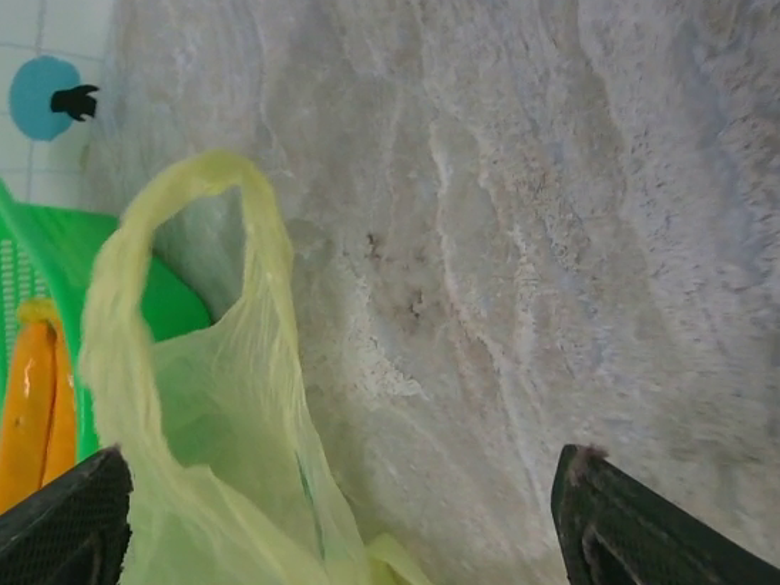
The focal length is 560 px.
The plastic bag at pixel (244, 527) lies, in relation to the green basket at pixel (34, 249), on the right side of it in the image.
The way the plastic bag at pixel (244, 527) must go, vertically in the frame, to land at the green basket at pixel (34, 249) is up.
